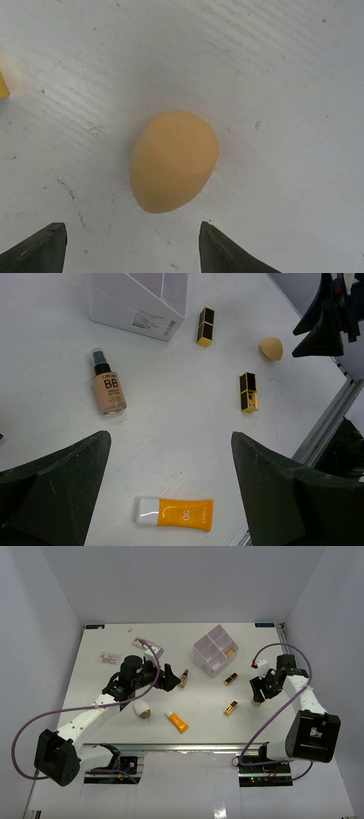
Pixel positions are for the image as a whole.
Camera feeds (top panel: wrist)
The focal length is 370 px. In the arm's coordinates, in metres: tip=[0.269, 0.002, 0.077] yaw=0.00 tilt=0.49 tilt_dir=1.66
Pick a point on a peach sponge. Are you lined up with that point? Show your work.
Peach sponge: at (173, 160)
Spot straight below the gripper: (138, 192)
Error right in the image ≈ 0.017 m
Error up in the image ≈ 0.019 m
Image right, in the arm's axes = (cos(yaw), sin(yaw)) = (cos(0.00), sin(0.00)) = (1.000, 0.000)
Image up, in the arm's axes = (-sin(yaw), cos(yaw)) = (0.000, 1.000)
Move = error right · image right + error up · image up = 0.017 · (1.000, 0.000) + 0.019 · (0.000, 1.000) = (0.017, 0.019) m
New position = tip + move = (0.269, 0.002) + (0.017, 0.019) = (0.286, 0.021) m
Distance to move = √(0.017² + 0.019²) = 0.025 m
Lined up (within 0.02 m)? 0.025 ≥ 0.02, so no
